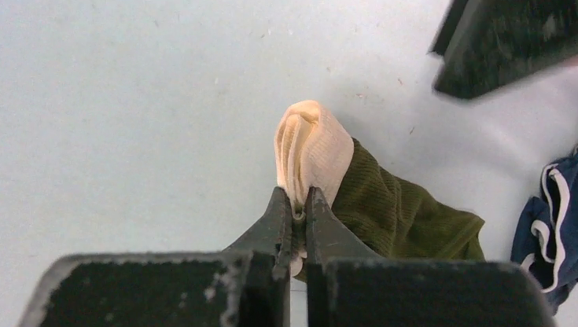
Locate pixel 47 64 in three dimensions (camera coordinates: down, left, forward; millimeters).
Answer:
(-41, 99, 140)

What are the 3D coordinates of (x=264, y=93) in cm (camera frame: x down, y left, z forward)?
(-3.9, 1.3, 18.7)

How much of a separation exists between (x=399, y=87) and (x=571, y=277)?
262 mm

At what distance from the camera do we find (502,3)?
0.285ft

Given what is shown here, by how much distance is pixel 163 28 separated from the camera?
16.0cm

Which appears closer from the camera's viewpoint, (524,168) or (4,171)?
(4,171)

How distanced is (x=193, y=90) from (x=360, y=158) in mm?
90

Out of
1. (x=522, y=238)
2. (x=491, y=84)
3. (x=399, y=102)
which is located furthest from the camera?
(x=522, y=238)

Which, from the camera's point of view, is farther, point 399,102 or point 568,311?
point 568,311

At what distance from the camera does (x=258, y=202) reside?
190mm

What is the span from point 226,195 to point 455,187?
19.7cm

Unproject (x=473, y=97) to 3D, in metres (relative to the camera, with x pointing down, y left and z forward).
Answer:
(-0.020, -0.057, 0.102)

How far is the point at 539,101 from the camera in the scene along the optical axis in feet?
1.102

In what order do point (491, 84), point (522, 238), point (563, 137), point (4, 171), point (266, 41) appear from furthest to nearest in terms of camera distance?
point (563, 137)
point (522, 238)
point (266, 41)
point (4, 171)
point (491, 84)

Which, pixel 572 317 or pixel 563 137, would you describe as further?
pixel 572 317

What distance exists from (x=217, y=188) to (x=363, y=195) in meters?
0.075

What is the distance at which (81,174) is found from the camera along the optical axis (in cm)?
14.9

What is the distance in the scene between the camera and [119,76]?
153 millimetres

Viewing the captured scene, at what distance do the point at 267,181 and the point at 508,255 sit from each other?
27.5 centimetres

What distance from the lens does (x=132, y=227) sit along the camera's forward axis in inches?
6.31

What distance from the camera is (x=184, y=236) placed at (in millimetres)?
172

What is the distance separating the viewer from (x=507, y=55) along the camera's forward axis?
92mm

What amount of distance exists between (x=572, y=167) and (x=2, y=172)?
45.5 centimetres
